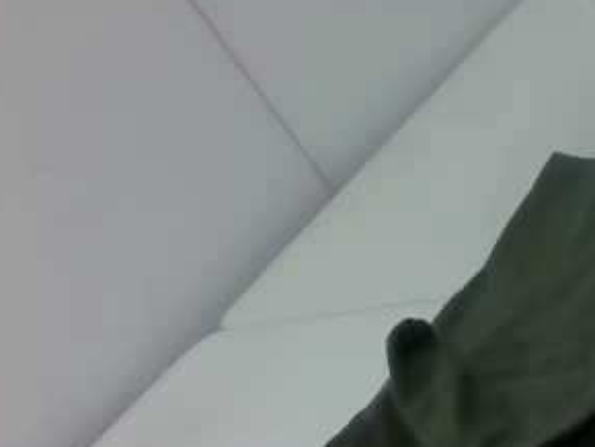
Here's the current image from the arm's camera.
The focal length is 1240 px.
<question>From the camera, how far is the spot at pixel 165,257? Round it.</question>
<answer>107 cm</answer>
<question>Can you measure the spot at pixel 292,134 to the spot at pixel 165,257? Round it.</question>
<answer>17 cm</answer>
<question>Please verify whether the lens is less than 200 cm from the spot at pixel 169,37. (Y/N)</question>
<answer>Y</answer>
